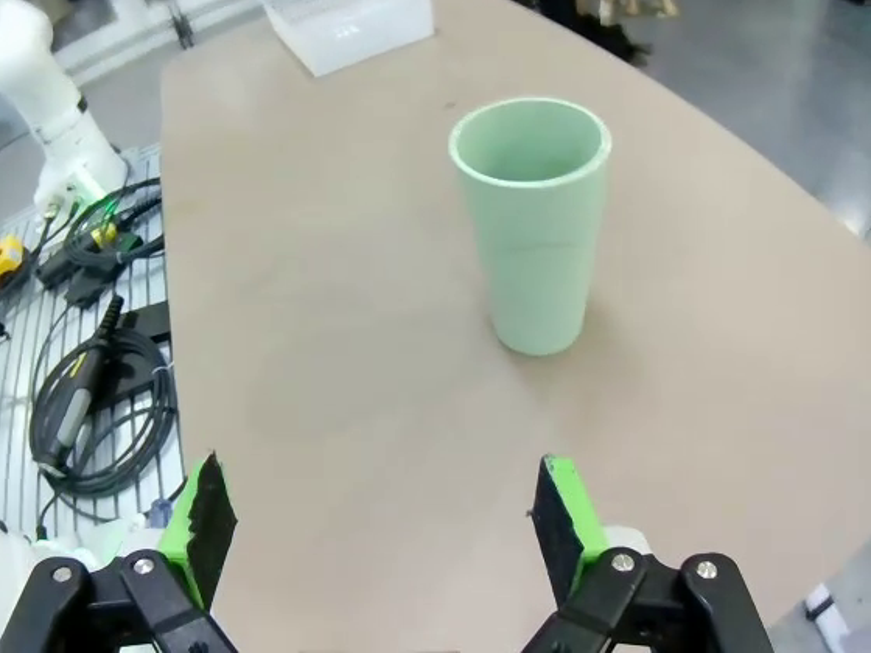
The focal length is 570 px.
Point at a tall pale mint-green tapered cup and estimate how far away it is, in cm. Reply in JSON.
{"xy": [537, 233], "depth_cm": 28.9}
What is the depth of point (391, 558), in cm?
31.5
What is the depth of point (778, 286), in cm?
36.4
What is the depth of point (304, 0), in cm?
91.4
